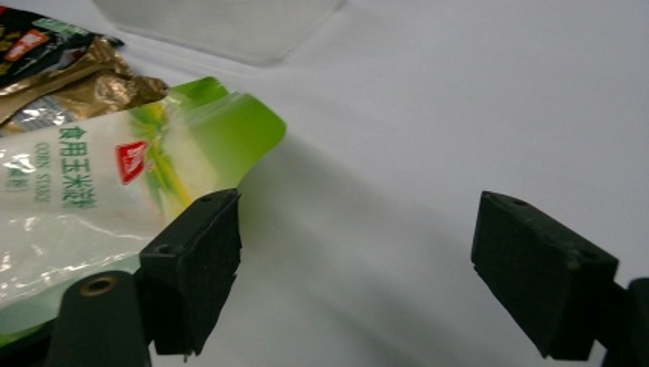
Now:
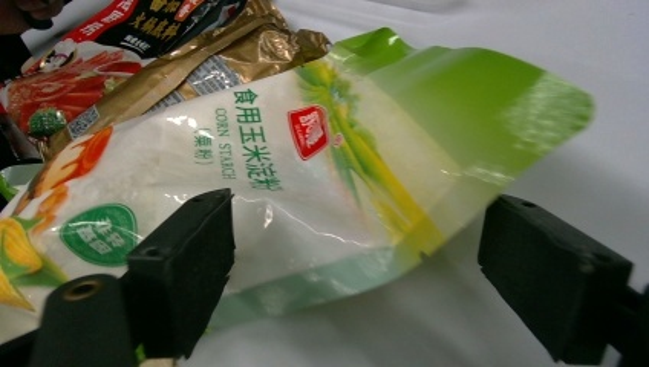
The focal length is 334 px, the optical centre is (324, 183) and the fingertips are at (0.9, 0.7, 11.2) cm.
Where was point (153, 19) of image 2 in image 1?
out of view
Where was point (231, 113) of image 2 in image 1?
[55, 148]
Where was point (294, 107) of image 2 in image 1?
[125, 142]
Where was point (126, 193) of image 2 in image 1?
out of view
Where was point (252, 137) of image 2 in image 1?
[75, 168]
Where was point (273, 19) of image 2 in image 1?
[115, 65]
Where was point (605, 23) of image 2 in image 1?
[366, 80]
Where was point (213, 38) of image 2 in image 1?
[47, 80]
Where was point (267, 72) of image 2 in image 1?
[103, 112]
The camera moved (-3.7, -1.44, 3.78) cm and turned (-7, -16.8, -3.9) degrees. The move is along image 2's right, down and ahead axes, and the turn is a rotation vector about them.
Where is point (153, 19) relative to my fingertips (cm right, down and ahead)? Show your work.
In image 1: out of view, so can't triangulate
Depth by eye ≈ 27.9 cm
Right of the camera ≈ -14.4 cm
Down from the camera ≈ -13.9 cm
From the fingertips = (right, down, depth) − fingertips = (-14.4, -13.9, 27.9) − (0.9, 0.7, 11.2) = (-15.3, -14.6, 16.7) cm
Between the fingers? no
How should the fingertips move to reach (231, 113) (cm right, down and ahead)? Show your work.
In image 1: (55, 148)
Lens distortion: too large to triangulate
Depth by eye ≈ 14.8 cm
Right of the camera = (x − centre x) × depth / focal length = (231 − 324) × 14.8 / 334 = -4.1 cm
Down from the camera = (y − centre y) × depth / focal length = (113 − 183) × 14.8 / 334 = -3.1 cm
From the fingertips = (right, down, depth) − fingertips = (-4.1, -3.1, 14.8) − (0.9, 0.7, 11.2) = (-5.0, -3.8, 3.6) cm
Between the fingers? no
